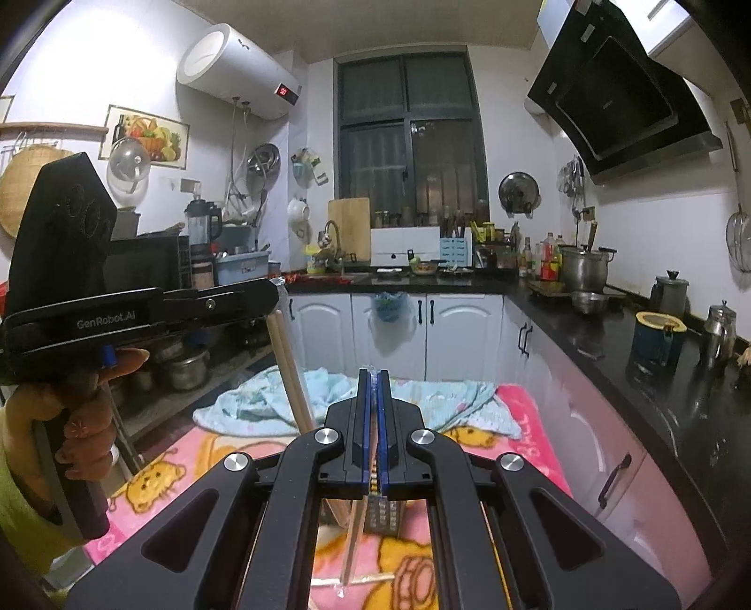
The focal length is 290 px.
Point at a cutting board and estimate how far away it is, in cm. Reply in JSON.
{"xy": [350, 215], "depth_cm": 200.0}
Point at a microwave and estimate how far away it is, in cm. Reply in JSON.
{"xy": [149, 261], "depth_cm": 77.8}
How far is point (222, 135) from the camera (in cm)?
140.5
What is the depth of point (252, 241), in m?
1.60
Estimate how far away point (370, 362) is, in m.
1.65
